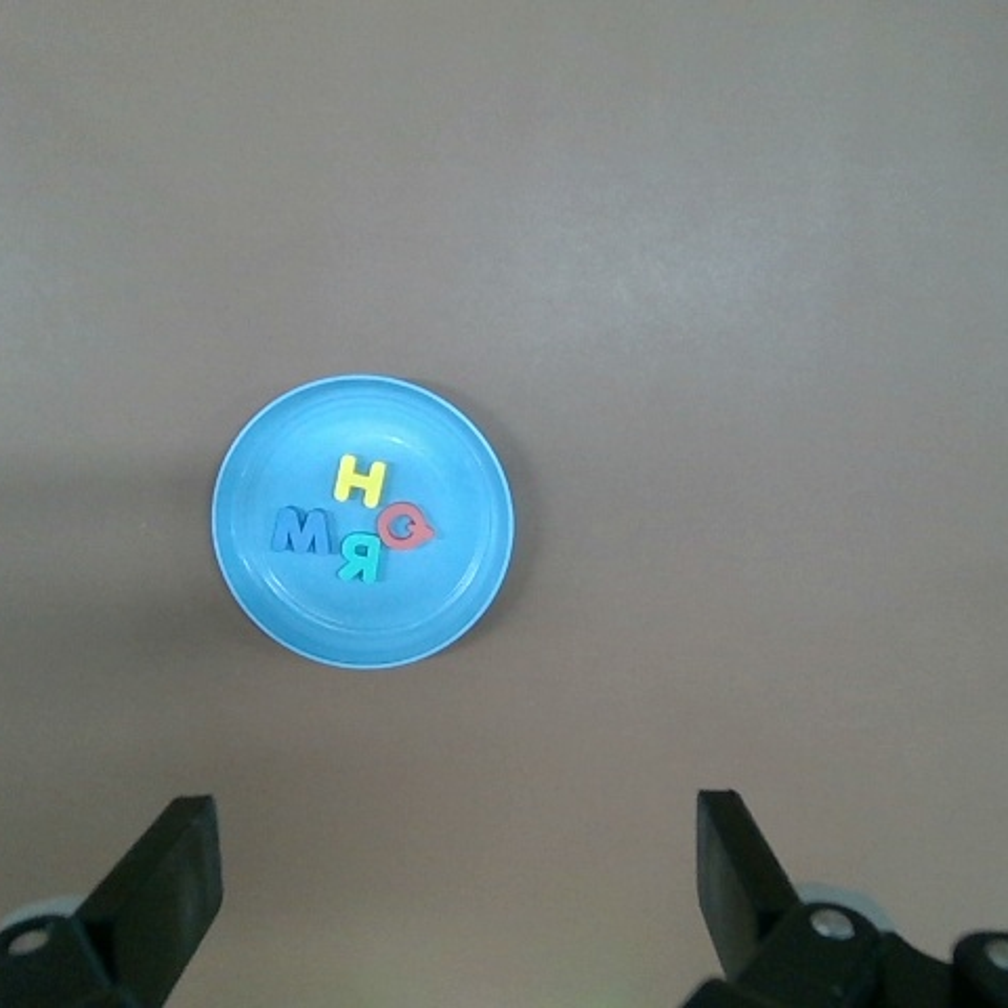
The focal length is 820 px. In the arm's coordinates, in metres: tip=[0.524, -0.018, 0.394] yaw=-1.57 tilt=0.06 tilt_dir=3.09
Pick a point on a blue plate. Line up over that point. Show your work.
Blue plate: at (362, 523)
Going straight down, the gripper lands at: (492, 497)
Gap right in the image ≈ -0.089 m
Gap up in the image ≈ -0.018 m
Image right, in the arm's axes = (cos(yaw), sin(yaw)) = (cos(-1.57), sin(-1.57)) = (0.001, -1.000)
Image up, in the arm's axes = (-sin(yaw), cos(yaw)) = (1.000, 0.001)
Move = gap right × image right + gap up × image up = -0.089 × (0.001, -1.000) + (-0.018) × (1.000, 0.001) = (-0.018, 0.089) m
Target = tip + move = (0.524, -0.018) + (-0.018, 0.089) = (0.506, 0.071) m
Length of the move = √((-0.018)² + 0.089²) = 0.091 m
Lined up to begin with (within 0.02 m)? 0.091 ≥ 0.02, so no
